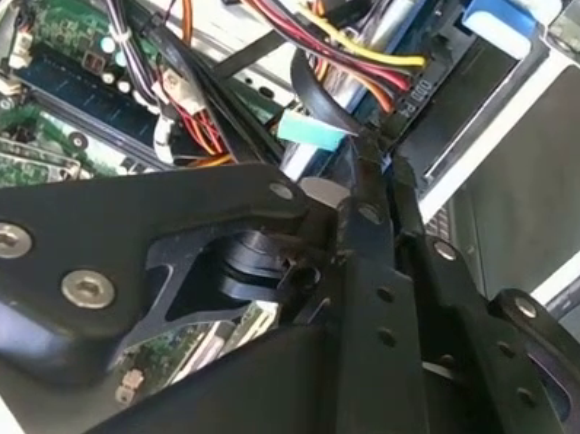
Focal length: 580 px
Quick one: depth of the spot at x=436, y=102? The spot at x=436, y=102 sits 152 mm from the camera.
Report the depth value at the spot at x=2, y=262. The distance from the camera to the spot at x=2, y=262 is 72 mm.
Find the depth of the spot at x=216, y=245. From the lens, the spot at x=216, y=245 is about 107 mm away.
